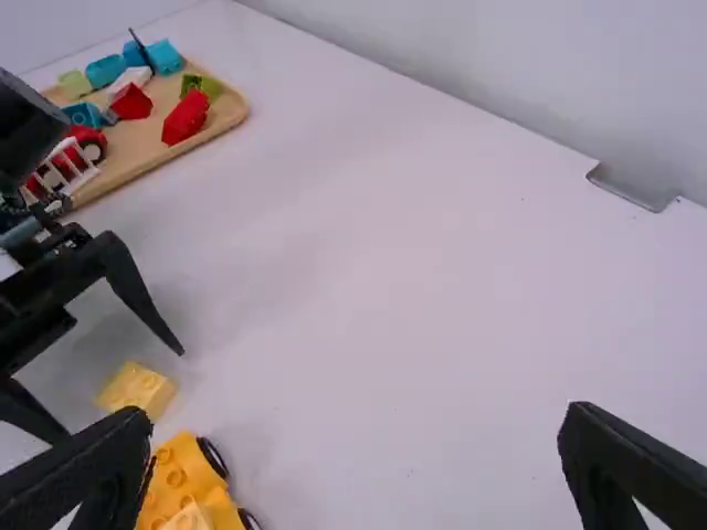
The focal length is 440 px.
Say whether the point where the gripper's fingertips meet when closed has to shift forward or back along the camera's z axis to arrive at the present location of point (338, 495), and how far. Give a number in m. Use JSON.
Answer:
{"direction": "forward", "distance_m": 0.143}

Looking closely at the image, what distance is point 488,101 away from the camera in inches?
18.72

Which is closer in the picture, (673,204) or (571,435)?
(571,435)

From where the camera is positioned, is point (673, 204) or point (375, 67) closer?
point (673, 204)

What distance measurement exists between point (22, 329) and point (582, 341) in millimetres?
347

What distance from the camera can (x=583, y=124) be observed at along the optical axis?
40.5 centimetres

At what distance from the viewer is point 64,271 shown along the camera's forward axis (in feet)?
0.820

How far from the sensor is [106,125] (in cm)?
51.2

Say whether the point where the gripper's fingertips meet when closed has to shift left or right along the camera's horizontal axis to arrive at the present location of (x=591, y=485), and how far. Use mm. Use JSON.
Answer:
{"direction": "right", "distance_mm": 45}

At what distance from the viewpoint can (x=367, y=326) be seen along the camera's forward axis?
0.304 m

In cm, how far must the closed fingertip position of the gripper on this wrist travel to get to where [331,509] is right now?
16.9

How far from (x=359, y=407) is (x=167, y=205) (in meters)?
0.275

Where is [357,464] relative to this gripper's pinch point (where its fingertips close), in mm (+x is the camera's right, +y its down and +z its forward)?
(1, 76, 152)

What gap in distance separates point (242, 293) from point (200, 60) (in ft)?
1.440

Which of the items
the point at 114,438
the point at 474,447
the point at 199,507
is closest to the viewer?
the point at 114,438

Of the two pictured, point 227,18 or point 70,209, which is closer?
point 70,209

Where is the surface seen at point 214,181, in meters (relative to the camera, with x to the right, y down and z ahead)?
(-0.138, -0.088, 0.427)

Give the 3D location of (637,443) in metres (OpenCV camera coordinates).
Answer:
(0.047, 0.029, 0.071)

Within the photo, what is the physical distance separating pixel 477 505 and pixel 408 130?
1.138 feet

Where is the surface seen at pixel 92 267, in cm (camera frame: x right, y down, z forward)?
(-16.0, -0.2, 26.2)

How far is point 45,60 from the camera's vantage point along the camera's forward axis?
0.663 m

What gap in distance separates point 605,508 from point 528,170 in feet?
1.164

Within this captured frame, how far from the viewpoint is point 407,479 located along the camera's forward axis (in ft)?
0.784

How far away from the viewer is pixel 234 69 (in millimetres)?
580

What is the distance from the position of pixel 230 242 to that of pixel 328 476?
210 mm

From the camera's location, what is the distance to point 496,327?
0.292m

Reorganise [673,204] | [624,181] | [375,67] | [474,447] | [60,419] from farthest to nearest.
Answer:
[375,67] > [624,181] > [673,204] > [60,419] > [474,447]
